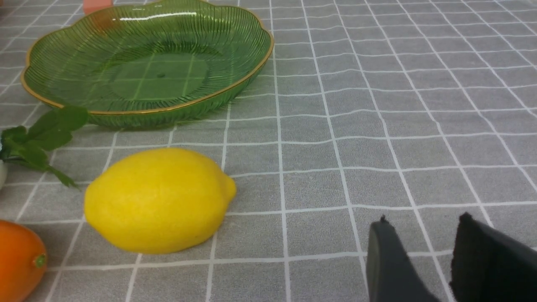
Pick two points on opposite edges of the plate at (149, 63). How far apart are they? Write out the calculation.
Physical span ≈ 22.8 cm
Opposite edges: (22, 82), (272, 48)
Span in pixels = sqrt((272 - 22)^2 + (82 - 48)^2) = 252 px
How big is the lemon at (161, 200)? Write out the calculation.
Physical span ≈ 8.6 cm
Opposite edges: (84, 200), (231, 200)
Span in pixels = 231 - 84 = 147 px
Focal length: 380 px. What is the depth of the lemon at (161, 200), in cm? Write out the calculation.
Distance from the camera = focal length * physical span / span in pixels = 380 * 8.6 / 147 = 22.2 cm
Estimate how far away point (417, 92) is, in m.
0.380
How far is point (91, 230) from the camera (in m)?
0.265
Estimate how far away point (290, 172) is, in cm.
30.1
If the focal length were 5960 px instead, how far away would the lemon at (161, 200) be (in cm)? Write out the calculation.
Distance from the camera = focal length * physical span / span in pixels = 5960 * 8.6 / 147 = 348.7 cm
